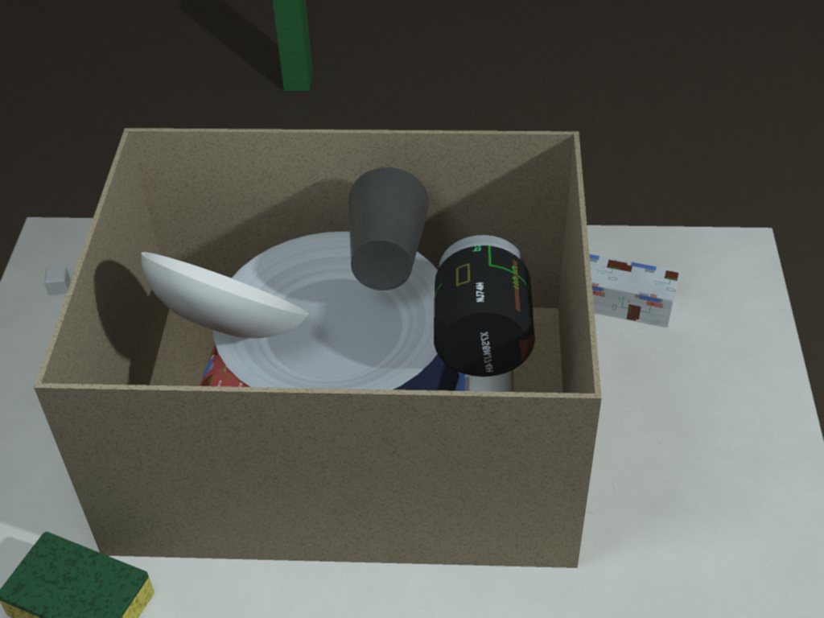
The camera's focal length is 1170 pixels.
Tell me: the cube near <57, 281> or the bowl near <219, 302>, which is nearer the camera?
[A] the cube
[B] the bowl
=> B
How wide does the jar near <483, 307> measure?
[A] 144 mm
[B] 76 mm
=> B
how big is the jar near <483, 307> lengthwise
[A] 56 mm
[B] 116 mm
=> B
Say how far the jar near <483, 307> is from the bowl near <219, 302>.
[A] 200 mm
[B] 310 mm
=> A
